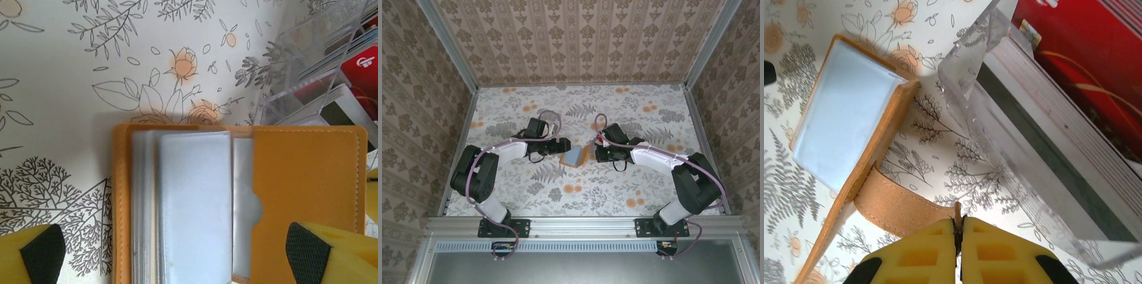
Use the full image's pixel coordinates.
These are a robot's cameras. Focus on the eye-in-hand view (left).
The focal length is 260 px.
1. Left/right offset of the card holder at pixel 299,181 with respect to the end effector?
My estimate is 74 millimetres to the right.
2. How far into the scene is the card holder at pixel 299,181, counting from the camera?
Looks like 149 millimetres.
